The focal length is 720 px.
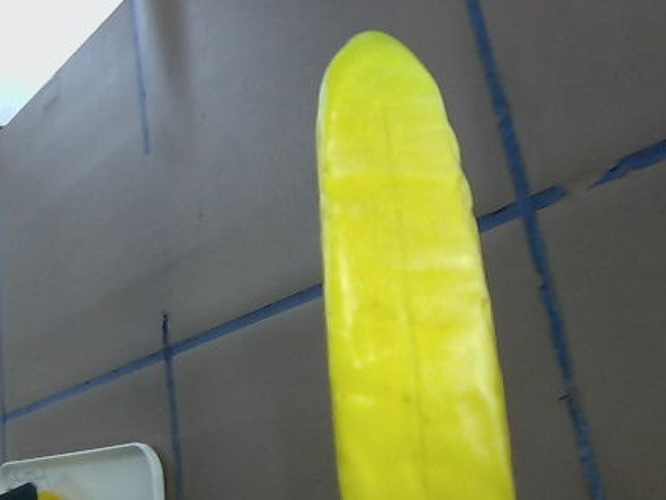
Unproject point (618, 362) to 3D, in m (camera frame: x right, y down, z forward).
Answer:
(0.156, 0.062, 0.387)

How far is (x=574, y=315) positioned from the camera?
1.340 ft

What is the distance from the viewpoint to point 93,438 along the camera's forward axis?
2.563 ft

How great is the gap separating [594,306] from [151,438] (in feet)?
1.520

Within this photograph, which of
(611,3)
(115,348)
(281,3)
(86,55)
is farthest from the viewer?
(86,55)

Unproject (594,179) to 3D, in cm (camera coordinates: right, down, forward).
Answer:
(14.9, -4.0, 40.6)

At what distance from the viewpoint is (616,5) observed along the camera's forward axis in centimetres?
40.6

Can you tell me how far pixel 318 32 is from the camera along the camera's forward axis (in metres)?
0.586

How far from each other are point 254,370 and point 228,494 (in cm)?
10.7

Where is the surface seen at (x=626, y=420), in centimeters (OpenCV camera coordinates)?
(15.7, 9.2, 38.0)

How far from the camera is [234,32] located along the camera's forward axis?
666 millimetres

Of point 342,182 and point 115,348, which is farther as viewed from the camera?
point 115,348

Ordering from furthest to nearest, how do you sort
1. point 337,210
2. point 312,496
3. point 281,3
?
point 281,3 > point 312,496 > point 337,210

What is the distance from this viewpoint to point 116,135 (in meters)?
0.806

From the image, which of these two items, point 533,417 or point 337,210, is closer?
point 337,210

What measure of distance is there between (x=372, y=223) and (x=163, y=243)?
24.45 inches

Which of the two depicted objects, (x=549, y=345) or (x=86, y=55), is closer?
(x=549, y=345)

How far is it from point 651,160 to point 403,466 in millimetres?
330

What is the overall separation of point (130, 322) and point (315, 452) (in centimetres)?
28.9

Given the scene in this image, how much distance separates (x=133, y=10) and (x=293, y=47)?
0.951 ft

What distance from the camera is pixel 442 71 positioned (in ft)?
1.620

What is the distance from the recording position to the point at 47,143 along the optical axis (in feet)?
3.107

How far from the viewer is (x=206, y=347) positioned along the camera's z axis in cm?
65.1
